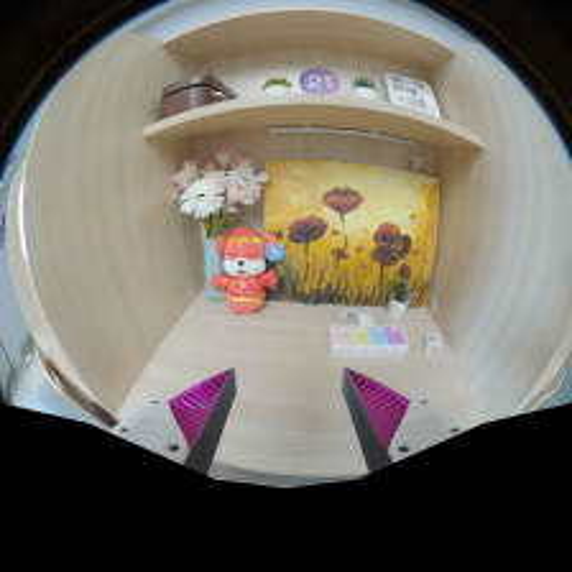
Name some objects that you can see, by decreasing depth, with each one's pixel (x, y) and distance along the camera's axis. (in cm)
- blue vase: [213, 264], 59.8 cm
- red plush toy: [246, 282], 57.4 cm
- small potted plant: [399, 300], 56.8 cm
- yellow flower painting: [346, 231], 56.7 cm
- small white box: [366, 320], 52.5 cm
- pink and white flowers: [210, 192], 48.7 cm
- small white box: [432, 340], 44.8 cm

